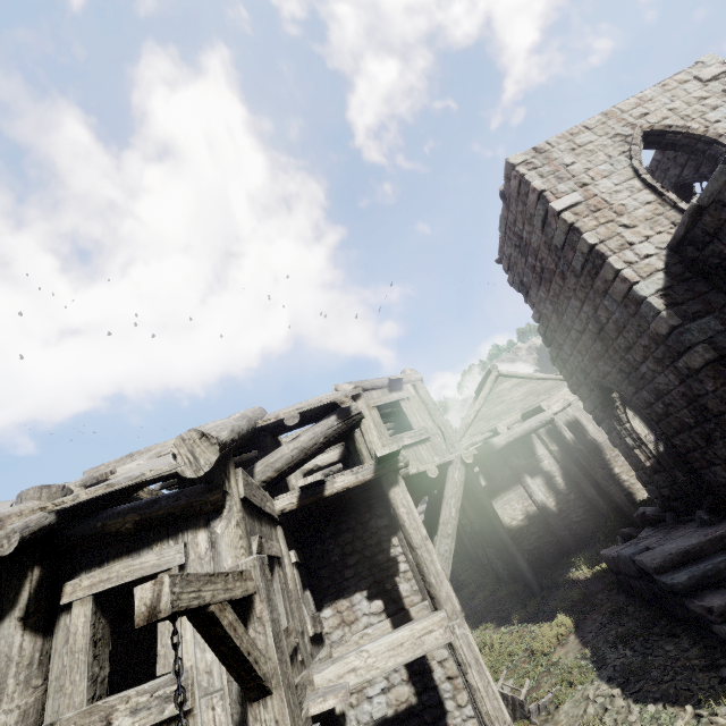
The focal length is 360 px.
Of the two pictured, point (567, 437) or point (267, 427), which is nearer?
point (267, 427)

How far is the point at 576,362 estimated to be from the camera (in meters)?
11.6

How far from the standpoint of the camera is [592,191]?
8.95 metres

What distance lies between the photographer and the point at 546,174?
31.3ft

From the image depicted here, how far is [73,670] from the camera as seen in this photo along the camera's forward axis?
3754 millimetres

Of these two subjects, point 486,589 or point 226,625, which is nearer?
point 226,625

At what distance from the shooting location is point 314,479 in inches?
264

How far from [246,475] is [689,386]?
348 inches

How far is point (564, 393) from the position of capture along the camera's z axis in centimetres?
1869

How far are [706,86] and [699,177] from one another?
262 centimetres

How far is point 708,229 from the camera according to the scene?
686cm

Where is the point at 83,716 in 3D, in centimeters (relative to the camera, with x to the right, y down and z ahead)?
(-269, 341, 350)

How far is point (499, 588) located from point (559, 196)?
613 inches

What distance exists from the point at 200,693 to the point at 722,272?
34.4 feet

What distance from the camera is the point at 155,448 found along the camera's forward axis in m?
9.77

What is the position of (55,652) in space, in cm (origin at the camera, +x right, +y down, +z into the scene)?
(-328, 308, 386)

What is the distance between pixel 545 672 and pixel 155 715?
8874 mm

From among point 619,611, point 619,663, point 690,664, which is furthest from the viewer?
point 619,611

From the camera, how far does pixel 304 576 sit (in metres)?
7.63

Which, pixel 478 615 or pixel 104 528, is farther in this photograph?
pixel 478 615

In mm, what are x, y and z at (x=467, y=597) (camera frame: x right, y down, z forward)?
(5077, 11333, 17562)

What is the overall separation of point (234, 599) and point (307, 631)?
479 centimetres

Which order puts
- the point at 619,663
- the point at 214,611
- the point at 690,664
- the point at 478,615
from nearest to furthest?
the point at 214,611, the point at 690,664, the point at 619,663, the point at 478,615
